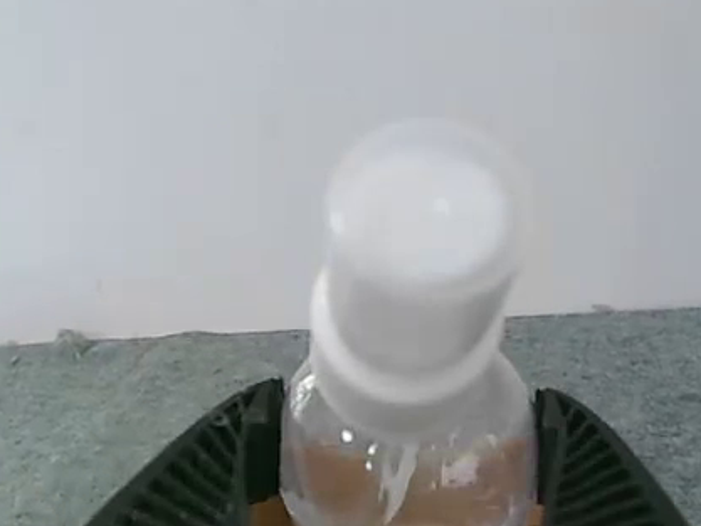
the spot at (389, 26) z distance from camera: 456 millimetres
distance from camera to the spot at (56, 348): 634 millimetres
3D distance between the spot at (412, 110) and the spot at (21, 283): 358 millimetres
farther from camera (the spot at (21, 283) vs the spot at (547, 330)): The spot at (21, 283)
